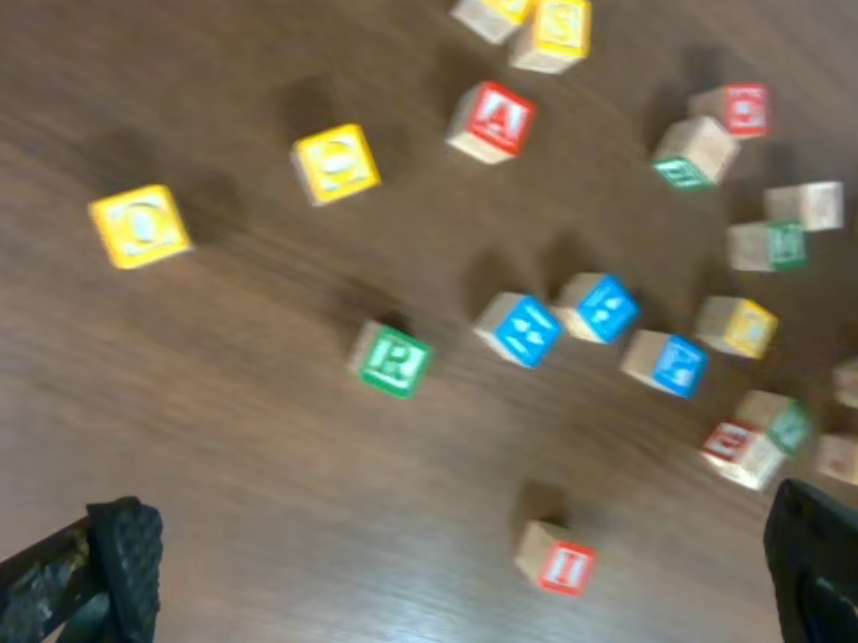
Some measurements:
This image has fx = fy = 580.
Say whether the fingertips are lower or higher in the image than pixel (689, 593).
The fingertips are higher in the image.
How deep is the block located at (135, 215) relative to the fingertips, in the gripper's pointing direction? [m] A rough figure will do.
About 0.18 m along the axis.
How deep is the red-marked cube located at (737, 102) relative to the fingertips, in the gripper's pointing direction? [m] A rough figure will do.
About 0.30 m along the axis.
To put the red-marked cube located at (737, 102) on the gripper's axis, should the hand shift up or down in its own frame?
It's up in the gripper's frame.
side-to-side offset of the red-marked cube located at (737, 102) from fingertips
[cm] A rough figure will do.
18 cm to the right.
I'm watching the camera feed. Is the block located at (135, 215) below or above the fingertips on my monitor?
The block located at (135, 215) appears above the fingertips in the picture.
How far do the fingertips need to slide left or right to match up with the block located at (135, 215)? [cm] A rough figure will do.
It's 14 cm to the left.
